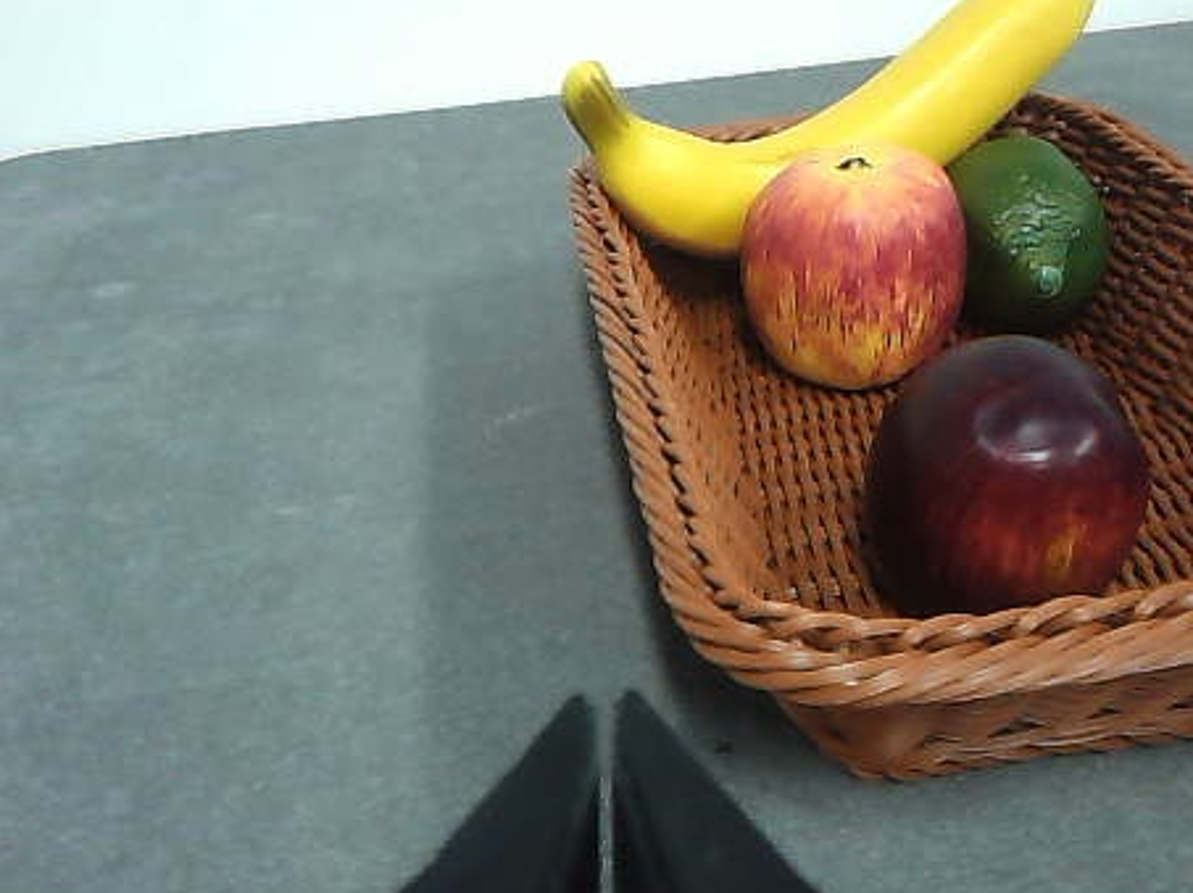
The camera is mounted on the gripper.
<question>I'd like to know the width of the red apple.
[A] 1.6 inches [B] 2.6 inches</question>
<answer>B</answer>
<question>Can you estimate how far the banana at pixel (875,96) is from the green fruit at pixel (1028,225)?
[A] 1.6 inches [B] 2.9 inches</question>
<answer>B</answer>
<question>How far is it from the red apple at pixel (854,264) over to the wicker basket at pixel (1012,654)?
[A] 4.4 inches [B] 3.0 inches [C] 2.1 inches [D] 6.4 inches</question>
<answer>D</answer>
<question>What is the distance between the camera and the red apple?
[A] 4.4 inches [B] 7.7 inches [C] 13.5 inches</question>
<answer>C</answer>
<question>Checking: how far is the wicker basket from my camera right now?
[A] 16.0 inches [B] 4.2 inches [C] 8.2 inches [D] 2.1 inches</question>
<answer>C</answer>
